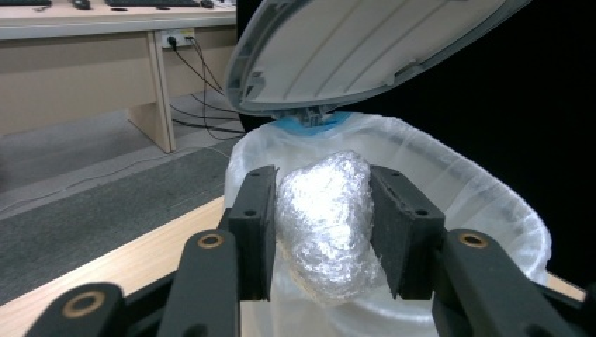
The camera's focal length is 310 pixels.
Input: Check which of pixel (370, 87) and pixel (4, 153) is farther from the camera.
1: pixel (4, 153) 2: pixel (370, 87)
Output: 1
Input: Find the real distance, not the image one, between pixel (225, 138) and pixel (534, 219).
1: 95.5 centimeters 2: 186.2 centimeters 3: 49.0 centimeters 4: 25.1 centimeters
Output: 2
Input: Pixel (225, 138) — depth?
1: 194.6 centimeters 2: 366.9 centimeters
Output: 1
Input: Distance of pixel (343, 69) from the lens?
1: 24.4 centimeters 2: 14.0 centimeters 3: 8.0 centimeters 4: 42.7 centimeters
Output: 1
